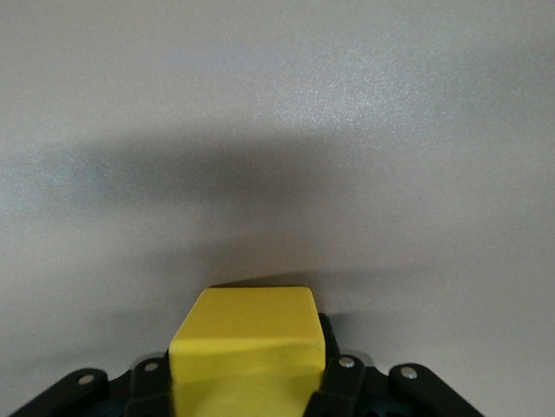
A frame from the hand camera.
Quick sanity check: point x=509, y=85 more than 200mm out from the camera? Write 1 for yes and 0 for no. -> 0
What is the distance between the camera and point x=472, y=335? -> ~153mm
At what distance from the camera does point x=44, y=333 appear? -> ~155mm
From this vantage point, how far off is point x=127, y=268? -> ~148mm
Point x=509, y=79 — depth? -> ~132mm
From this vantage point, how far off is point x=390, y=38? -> ~129mm
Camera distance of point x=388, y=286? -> ~149mm
